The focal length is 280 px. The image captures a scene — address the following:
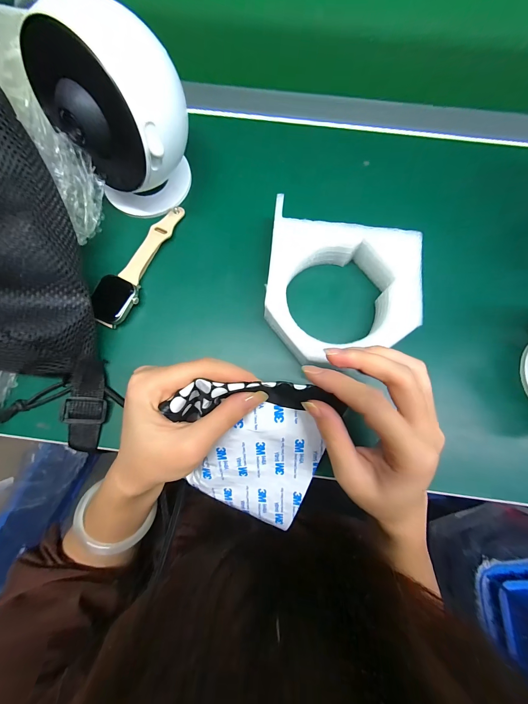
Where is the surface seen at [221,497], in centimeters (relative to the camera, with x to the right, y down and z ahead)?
(-3.4, 11.6, 21.9)

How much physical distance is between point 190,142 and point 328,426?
303 mm

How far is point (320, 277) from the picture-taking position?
0.25 metres

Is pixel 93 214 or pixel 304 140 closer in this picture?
pixel 93 214

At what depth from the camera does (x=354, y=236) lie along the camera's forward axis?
0.23 m

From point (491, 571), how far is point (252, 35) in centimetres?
114.0

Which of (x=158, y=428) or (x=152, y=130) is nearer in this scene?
(x=158, y=428)

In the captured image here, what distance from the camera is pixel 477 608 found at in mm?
348

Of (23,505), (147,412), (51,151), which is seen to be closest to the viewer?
(147,412)

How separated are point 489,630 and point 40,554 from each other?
50.1 centimetres

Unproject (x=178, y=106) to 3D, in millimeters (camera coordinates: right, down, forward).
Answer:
(-65, -185, 207)

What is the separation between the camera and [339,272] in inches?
10.13

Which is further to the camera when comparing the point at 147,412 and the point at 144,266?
the point at 144,266

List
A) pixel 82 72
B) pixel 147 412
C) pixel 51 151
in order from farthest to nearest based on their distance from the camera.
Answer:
pixel 51 151, pixel 82 72, pixel 147 412

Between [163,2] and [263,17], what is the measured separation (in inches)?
8.85

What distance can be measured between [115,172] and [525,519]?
72.2 cm

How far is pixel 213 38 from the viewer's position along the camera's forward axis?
2.170 feet

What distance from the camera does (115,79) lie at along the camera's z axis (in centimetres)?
16.7

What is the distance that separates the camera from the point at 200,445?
0.15m

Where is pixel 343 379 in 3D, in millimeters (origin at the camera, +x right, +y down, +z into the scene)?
(44, 15, 153)

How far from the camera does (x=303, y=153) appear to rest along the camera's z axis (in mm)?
341

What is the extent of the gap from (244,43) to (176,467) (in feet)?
3.20

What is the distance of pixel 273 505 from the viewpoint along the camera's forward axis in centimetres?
21.6
